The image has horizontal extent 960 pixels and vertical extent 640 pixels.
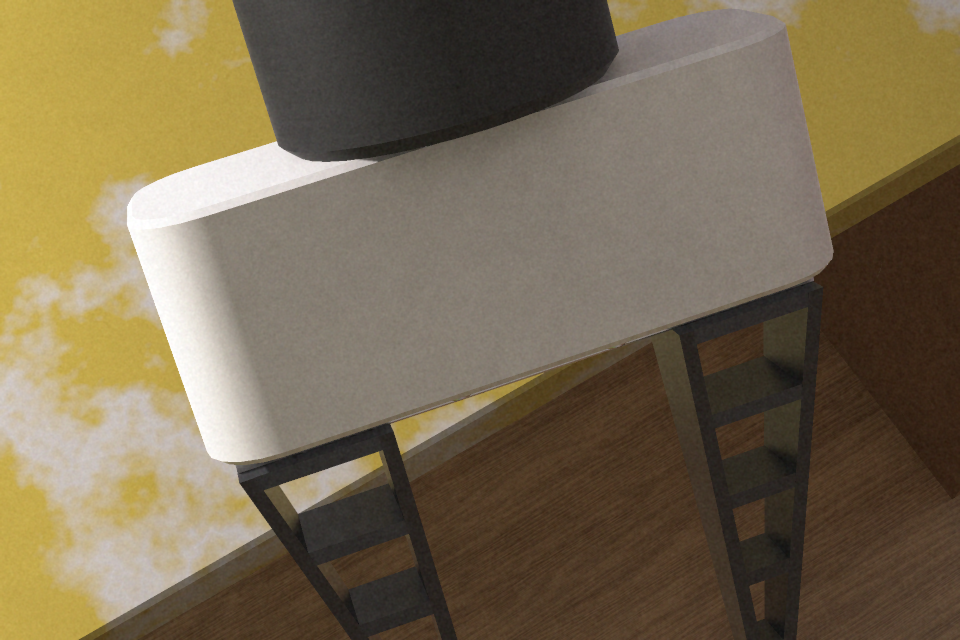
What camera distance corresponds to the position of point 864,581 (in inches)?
59.04

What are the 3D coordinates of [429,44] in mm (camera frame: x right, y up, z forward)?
(-9, 50, 291)

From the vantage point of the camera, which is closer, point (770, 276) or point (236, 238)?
point (236, 238)

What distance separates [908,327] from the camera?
144.0 centimetres

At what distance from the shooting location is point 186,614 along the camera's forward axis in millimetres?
1481

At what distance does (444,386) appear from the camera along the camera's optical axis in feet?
1.051

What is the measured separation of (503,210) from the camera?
1.029 ft

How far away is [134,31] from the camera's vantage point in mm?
658

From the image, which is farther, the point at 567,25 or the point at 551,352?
the point at 551,352

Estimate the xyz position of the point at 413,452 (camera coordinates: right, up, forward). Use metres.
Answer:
(-0.024, -0.048, 0.584)

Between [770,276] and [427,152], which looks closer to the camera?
[427,152]

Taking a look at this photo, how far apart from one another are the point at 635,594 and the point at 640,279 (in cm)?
120.4

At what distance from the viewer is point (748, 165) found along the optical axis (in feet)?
1.055

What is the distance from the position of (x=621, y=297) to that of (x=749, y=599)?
0.289 feet

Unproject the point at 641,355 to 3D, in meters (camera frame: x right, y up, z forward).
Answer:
(0.160, -0.035, 1.594)

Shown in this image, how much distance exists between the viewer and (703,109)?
0.317 metres

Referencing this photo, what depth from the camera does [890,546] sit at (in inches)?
59.60

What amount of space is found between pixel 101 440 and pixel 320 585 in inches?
10.39

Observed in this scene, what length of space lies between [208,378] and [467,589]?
1204 mm

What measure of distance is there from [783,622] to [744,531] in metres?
1.167

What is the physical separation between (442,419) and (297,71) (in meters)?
0.299
